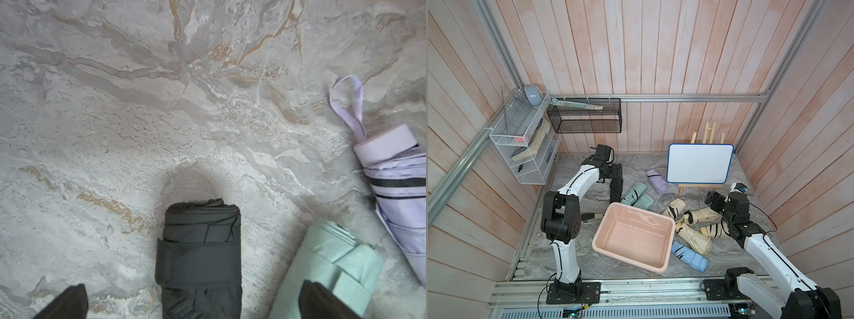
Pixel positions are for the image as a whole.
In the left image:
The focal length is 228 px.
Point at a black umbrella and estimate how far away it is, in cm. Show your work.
Pixel: (199, 270)
Edge pixels: (155, 282), (241, 280)
Size in pixels = sqrt((241 - 155)**2 + (282 - 280)**2) = 86 px
Physical size ~ 6.9 cm
Distance from the camera = focal length * physical size / size in pixels = 228 * 6.9 / 86 = 18.3 cm
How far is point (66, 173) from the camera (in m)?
0.204
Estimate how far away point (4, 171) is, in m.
0.197
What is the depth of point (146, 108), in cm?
22.1
